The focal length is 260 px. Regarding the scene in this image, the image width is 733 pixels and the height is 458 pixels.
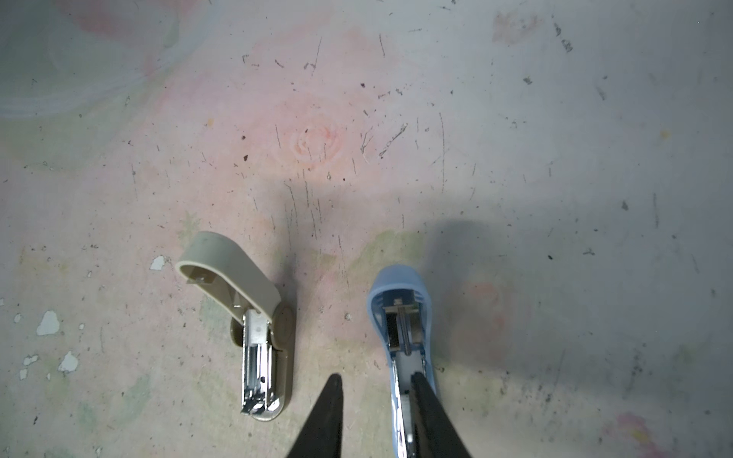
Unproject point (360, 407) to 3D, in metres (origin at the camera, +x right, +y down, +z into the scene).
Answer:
(-0.007, 0.093, 0.153)

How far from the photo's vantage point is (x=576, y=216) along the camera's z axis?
0.488 ft

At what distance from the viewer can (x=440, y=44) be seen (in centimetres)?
17.8

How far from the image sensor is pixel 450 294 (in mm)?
154

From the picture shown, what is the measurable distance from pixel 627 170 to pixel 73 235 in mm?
389

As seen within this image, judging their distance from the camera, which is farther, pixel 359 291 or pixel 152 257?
pixel 152 257

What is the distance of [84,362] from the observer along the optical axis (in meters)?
0.19

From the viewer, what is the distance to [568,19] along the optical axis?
166 mm

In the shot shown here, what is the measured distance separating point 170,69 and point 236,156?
10.1 cm

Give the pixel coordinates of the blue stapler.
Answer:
(398, 314)

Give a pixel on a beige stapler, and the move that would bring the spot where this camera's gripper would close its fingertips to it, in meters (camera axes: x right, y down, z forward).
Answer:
[254,321], offset (-0.068, -0.006, 0.056)

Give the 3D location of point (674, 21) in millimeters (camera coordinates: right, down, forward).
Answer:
(181, -123, 156)

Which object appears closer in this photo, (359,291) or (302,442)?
(302,442)

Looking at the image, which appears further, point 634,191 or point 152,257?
point 152,257

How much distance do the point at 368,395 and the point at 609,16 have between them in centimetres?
26.5

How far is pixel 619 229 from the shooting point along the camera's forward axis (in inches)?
5.69

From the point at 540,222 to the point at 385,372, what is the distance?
0.404ft

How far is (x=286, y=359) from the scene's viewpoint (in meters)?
0.16

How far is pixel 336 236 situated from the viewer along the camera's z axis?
17.0 centimetres
